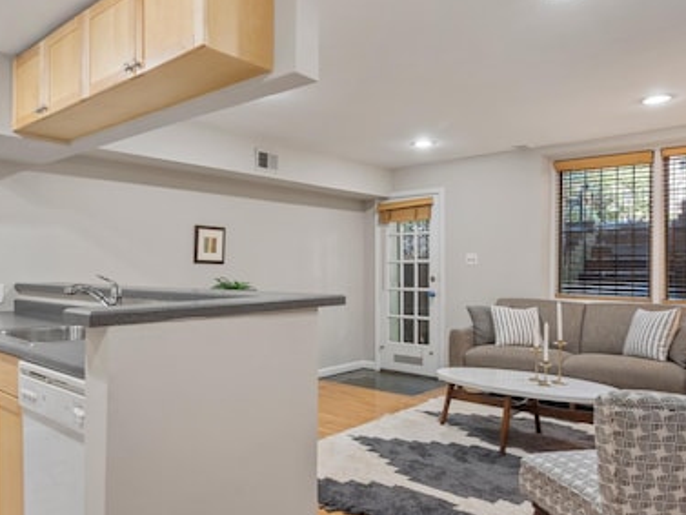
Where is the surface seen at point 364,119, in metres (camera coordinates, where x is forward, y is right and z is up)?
(4.21, 0.16, 1.10)

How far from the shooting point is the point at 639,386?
13.3 feet

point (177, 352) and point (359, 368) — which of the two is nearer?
point (177, 352)

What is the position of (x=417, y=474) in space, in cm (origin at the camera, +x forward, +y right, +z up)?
(307, 42, -127)

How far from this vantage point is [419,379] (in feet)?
19.3

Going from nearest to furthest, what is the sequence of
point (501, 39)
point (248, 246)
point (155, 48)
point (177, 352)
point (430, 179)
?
point (177, 352), point (155, 48), point (501, 39), point (248, 246), point (430, 179)

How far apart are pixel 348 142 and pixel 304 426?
348 cm

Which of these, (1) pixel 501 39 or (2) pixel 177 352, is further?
(1) pixel 501 39

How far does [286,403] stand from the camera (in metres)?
1.88

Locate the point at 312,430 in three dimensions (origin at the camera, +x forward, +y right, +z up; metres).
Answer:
(1.98, -0.12, -0.66)

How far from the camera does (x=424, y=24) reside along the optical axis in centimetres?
260

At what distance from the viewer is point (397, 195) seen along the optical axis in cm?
626

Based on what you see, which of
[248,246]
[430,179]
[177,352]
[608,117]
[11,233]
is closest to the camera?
[177,352]

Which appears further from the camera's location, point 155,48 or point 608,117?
point 608,117

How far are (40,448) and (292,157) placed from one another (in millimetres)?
3732

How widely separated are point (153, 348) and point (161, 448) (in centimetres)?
30

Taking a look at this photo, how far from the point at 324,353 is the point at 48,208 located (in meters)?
3.31

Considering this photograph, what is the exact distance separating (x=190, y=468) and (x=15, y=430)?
0.79 meters

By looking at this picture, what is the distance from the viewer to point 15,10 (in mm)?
2296

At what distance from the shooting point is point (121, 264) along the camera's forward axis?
404 cm

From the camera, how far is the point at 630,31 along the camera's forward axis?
273cm

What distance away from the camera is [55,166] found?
3636 millimetres

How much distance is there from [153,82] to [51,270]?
213 centimetres
